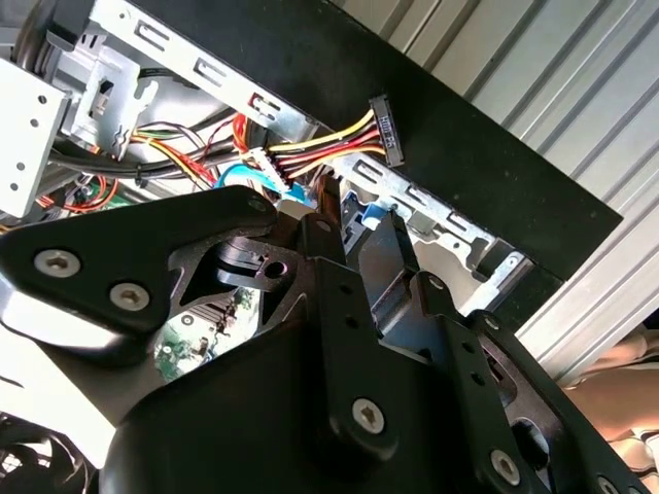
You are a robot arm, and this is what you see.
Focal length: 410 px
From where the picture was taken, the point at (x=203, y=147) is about 0.267 m away.
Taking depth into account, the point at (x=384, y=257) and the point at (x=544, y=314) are 0.333 m apart.
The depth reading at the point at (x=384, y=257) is 0.144 m.
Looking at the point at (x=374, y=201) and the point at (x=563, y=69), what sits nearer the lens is the point at (x=374, y=201).
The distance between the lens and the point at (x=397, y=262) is 0.133 m.
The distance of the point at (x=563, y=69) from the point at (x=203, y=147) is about 0.275 m.
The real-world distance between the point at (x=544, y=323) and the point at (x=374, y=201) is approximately 0.320 m.
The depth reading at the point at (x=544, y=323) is 0.410 m.
